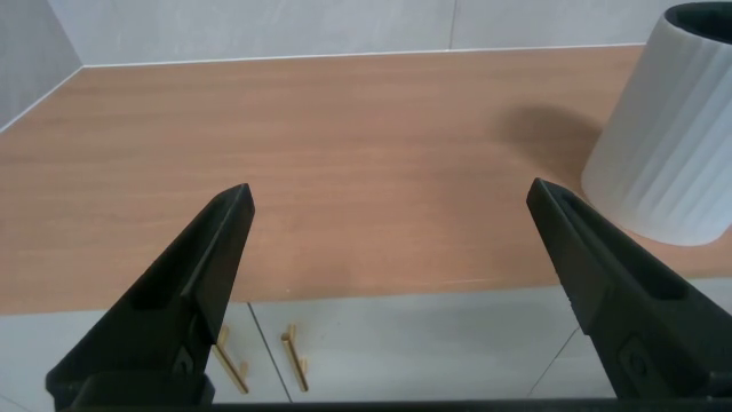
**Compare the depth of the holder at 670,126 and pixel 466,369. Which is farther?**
Pixel 466,369.

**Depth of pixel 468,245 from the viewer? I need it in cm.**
39.7 cm.

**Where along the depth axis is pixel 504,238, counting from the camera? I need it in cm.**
40.3 cm.

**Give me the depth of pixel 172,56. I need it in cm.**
77.8 cm.

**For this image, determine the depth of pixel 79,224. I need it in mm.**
434 mm.

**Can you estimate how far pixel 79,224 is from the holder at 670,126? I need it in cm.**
63.8 cm.

